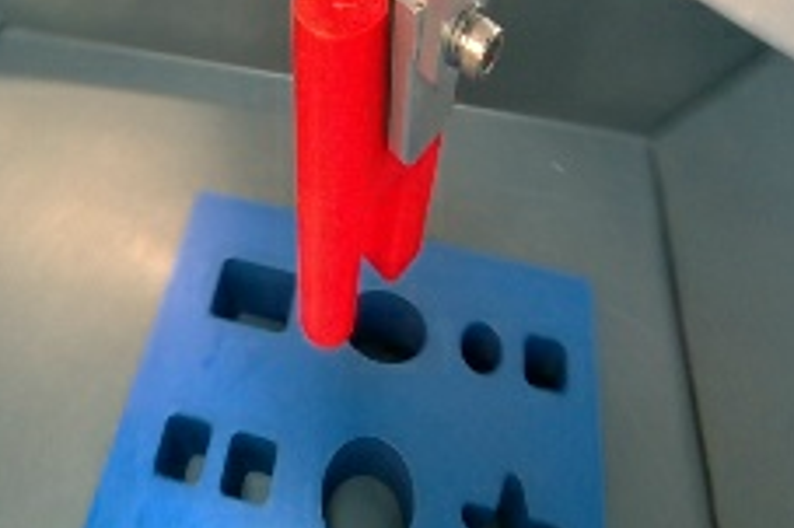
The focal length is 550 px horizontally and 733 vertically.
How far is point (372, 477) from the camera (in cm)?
29.8
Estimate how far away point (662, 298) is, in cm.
35.5
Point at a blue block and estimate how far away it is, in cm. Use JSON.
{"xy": [232, 512], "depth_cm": 24.4}
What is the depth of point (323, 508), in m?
0.260
